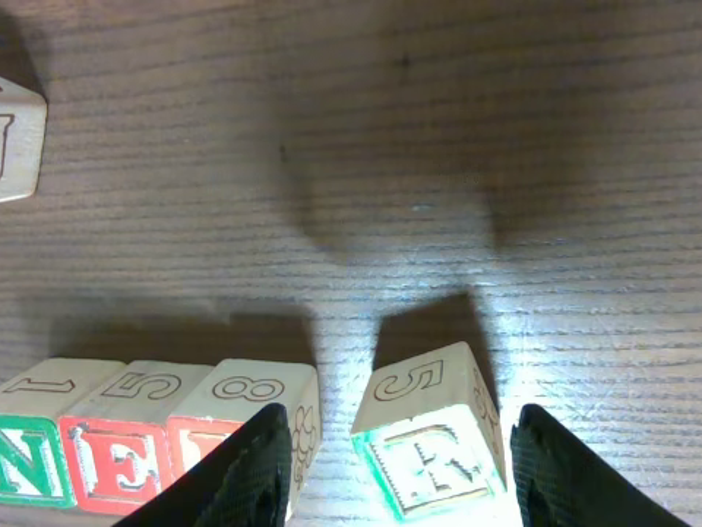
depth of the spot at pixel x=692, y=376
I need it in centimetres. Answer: 11.9 cm
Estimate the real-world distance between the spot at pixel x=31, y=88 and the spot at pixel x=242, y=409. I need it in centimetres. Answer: 10.3 cm
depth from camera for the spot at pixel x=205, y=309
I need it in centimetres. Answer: 14.5 cm
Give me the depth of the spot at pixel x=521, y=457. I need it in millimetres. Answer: 71 mm
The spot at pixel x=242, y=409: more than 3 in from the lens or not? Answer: yes
